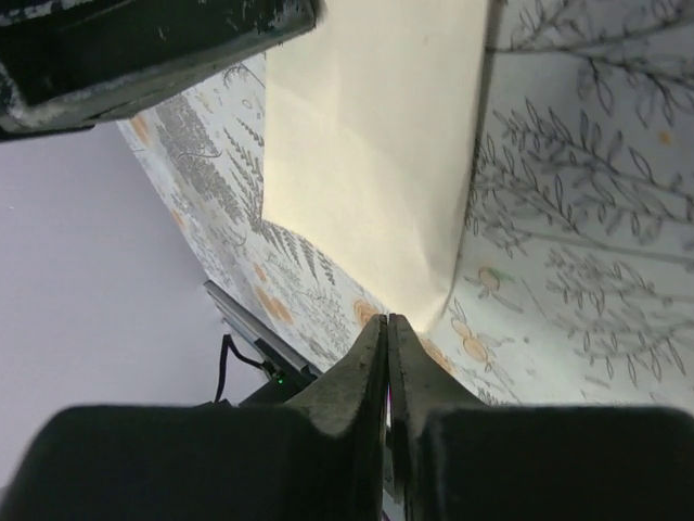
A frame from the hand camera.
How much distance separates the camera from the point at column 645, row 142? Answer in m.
Its depth is about 0.081 metres.
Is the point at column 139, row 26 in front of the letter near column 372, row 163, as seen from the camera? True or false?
True
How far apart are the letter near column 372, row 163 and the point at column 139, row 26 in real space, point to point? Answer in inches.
3.0 inches or so.
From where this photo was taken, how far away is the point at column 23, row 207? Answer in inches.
Approximately 24.8 inches.
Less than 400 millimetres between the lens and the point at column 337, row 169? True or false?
True
